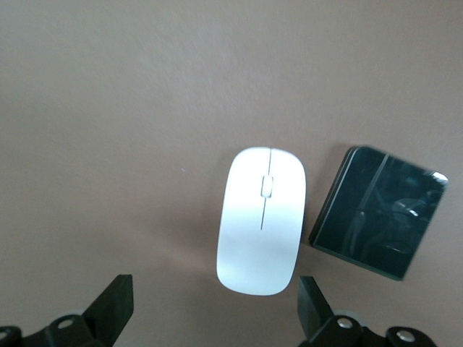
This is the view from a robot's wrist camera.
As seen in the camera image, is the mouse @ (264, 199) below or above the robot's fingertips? above
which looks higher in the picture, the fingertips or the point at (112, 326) the fingertips
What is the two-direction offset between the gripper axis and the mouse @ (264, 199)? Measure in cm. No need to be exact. right: 3 centimetres, up: 4 centimetres
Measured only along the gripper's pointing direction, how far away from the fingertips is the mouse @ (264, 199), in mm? about 38 millimetres
